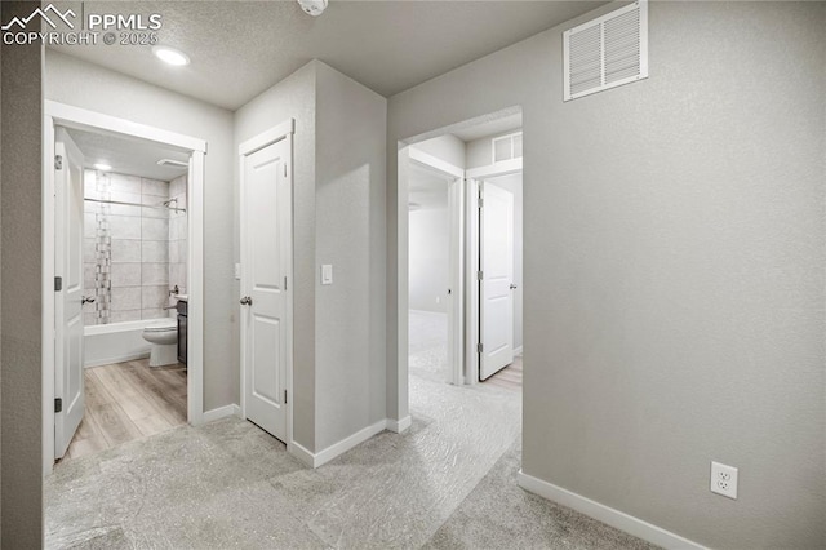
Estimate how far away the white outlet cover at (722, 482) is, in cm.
146.1
